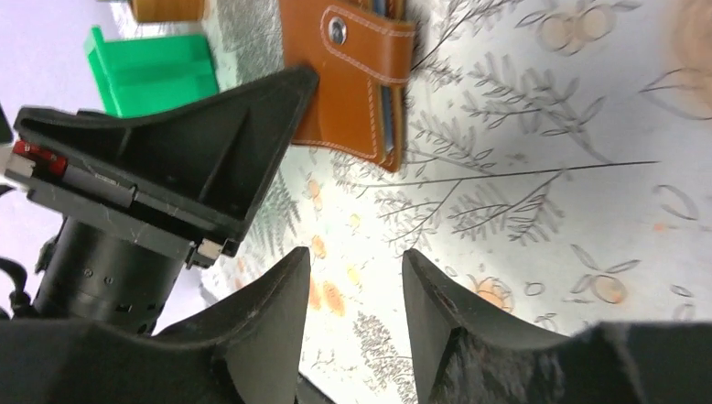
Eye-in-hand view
Of the two, the surface at (218,44) and the surface at (430,307), which one is farther back? the surface at (218,44)
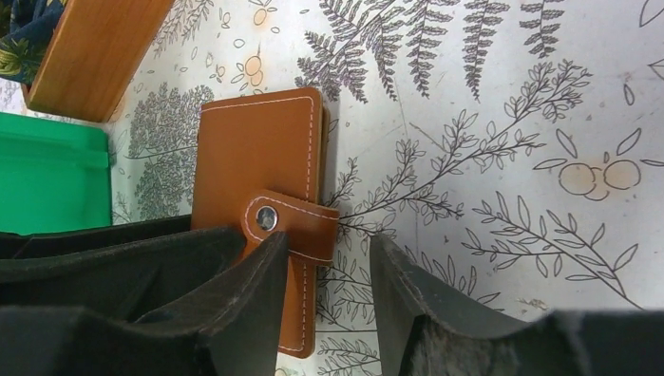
Of the two, the surface at (216,270) and the surface at (437,74), which one is farther back? the surface at (216,270)
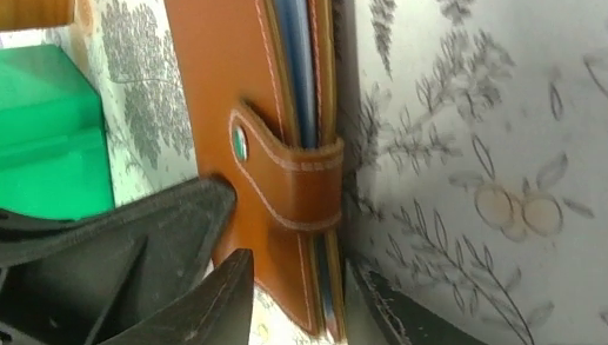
Of the two, the surface at (120,127) and the surface at (554,34), which one is farther back? the surface at (120,127)
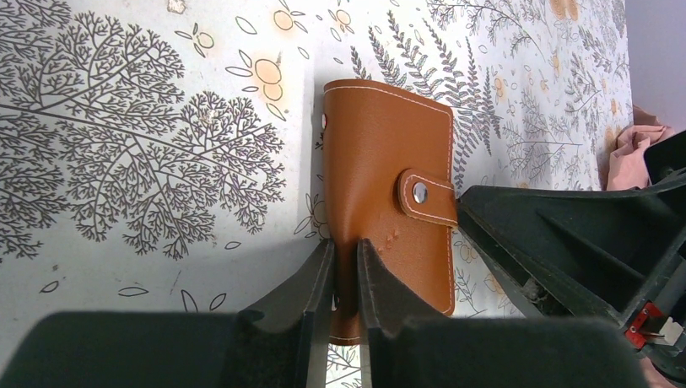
Of the two, the surface at (542,173) and the surface at (533,217), which one is farther back? the surface at (542,173)
